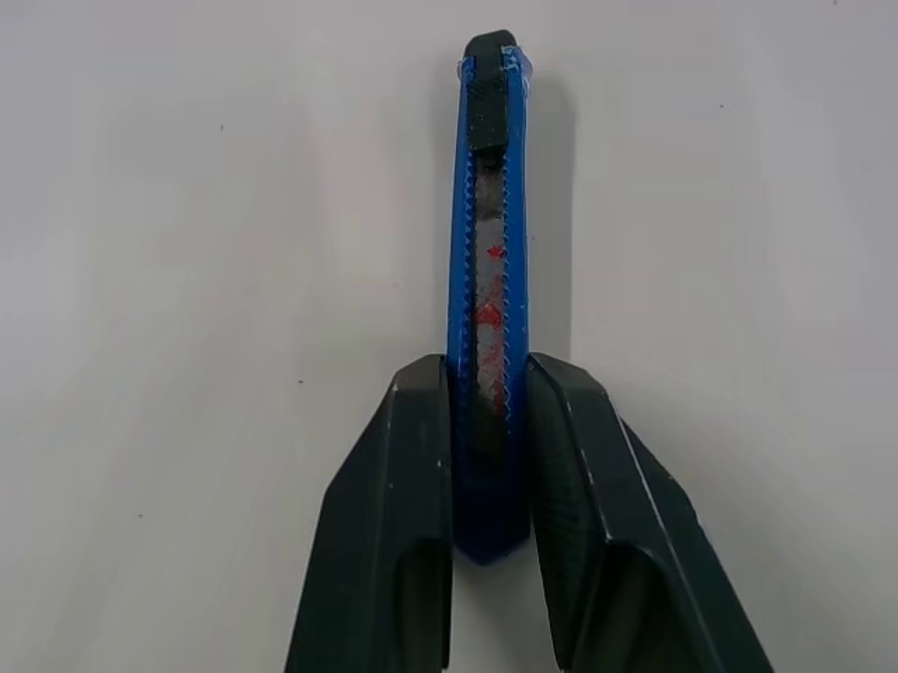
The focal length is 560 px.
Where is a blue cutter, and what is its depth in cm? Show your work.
Position in the image: (486, 281)
Edges: (449, 297), (527, 297)
Size in pixels = 527 - 449 = 78 px
True size: about 1.4 cm
Depth = focal length * true size / size in pixels = 560 * 1.4 / 78 = 10.1 cm
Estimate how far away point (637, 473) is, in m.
0.07
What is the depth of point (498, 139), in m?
0.10
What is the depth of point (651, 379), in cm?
9.5
